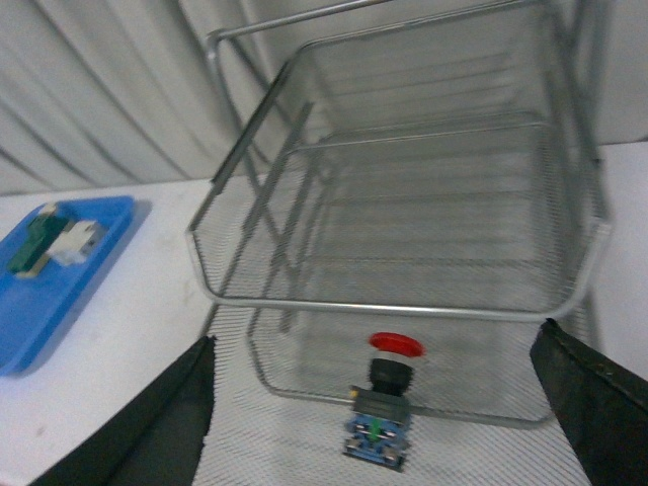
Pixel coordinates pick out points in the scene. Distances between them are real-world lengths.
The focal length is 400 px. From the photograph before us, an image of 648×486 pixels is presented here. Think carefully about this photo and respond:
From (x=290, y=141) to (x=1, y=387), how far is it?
18.79 inches

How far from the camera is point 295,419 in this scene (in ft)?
1.210

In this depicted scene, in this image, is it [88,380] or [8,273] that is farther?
[8,273]

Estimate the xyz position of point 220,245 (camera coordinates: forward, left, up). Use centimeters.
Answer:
(31.3, 8.1, 0.2)

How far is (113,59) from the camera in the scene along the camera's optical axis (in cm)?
50.3

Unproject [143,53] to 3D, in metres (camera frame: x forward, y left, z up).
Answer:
(0.480, 0.217, 0.234)

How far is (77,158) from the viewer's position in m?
0.683

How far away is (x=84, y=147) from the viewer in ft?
2.160

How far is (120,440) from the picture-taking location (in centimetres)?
6.5

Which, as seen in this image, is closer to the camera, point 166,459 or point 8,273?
point 166,459

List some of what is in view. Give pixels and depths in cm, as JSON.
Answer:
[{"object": "rack", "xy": [404, 307], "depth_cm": 24.4}]

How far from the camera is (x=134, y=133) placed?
61.2 cm

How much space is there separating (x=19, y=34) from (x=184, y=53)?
218 millimetres

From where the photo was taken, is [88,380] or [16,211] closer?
[88,380]

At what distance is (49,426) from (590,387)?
550mm

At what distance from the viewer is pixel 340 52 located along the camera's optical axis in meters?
0.437

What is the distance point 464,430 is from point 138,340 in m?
0.385

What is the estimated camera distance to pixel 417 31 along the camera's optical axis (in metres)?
0.400
